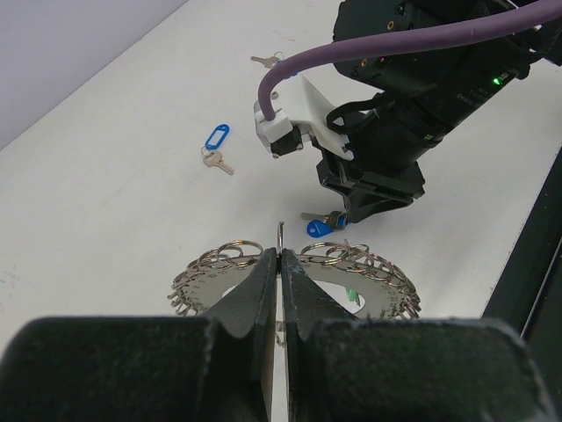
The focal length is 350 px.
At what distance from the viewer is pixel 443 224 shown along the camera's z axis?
1.203 ft

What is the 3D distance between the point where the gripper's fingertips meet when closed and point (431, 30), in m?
0.12

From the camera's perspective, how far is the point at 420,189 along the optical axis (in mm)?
301

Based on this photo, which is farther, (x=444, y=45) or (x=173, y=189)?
(x=173, y=189)

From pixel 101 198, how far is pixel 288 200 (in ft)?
0.85

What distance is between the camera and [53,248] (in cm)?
43.7

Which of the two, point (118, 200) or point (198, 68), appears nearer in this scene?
point (118, 200)

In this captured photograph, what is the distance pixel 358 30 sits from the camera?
0.629 feet

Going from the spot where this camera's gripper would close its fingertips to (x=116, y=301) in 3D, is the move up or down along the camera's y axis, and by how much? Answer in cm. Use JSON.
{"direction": "down", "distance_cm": 7.8}

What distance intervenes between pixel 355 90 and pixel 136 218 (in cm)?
34.4

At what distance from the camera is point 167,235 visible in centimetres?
41.7

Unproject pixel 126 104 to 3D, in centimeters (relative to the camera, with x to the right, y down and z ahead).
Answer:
(-25.7, -18.4, 56.0)

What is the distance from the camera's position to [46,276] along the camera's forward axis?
0.42 meters

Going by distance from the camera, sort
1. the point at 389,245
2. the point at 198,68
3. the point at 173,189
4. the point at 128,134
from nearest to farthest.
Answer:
1. the point at 389,245
2. the point at 173,189
3. the point at 128,134
4. the point at 198,68

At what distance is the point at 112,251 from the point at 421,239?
35.9 cm

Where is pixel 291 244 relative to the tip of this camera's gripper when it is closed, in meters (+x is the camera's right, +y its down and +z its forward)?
(0.012, 0.014, 0.233)

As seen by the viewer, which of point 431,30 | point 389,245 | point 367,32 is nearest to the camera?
point 431,30

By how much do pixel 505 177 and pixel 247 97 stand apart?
14.14 inches

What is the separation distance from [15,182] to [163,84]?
270 mm

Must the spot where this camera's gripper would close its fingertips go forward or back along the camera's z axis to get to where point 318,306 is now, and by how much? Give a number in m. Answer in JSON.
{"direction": "back", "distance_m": 0.065}

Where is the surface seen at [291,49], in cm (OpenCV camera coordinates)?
(1.3, -27.2, 56.0)

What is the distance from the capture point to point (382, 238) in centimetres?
36.9

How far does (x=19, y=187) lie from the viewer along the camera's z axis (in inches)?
19.88

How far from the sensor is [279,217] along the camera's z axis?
0.40 metres

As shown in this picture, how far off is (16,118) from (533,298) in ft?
2.47

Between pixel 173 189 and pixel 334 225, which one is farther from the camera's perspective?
pixel 173 189

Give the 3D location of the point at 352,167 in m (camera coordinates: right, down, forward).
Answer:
(0.055, -0.039, 0.274)
